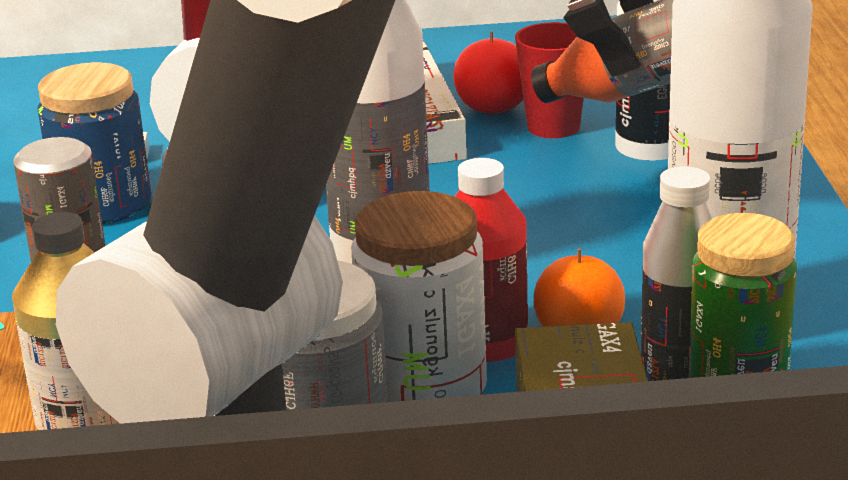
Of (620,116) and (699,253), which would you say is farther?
(620,116)

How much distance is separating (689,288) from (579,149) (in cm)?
41.3

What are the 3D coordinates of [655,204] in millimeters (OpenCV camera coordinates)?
(184, -28, 1345)

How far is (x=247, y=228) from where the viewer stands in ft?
2.52

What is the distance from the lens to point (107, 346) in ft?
2.69

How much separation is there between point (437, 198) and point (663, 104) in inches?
14.60

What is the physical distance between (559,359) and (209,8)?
36.8 cm

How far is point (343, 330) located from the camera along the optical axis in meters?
0.99

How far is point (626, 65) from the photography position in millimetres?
1224

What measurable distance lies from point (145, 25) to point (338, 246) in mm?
537

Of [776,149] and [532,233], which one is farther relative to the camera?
[532,233]

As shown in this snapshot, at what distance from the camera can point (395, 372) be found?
1.07 m

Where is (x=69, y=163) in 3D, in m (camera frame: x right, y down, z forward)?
(-0.241, -0.052, 1.146)

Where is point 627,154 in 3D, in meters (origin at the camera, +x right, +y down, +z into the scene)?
(0.172, -0.072, 1.424)

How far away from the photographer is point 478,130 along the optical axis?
148.4cm

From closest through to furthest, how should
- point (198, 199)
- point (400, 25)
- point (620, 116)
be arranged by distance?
point (198, 199), point (400, 25), point (620, 116)

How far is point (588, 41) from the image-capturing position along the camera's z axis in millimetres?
1218

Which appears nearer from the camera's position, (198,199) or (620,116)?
(198,199)

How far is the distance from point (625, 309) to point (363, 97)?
0.787ft

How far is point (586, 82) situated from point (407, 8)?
0.16 meters

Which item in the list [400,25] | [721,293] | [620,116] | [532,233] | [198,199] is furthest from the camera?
[620,116]

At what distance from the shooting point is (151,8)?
1.68m

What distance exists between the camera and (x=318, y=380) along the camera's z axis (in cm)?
99.3
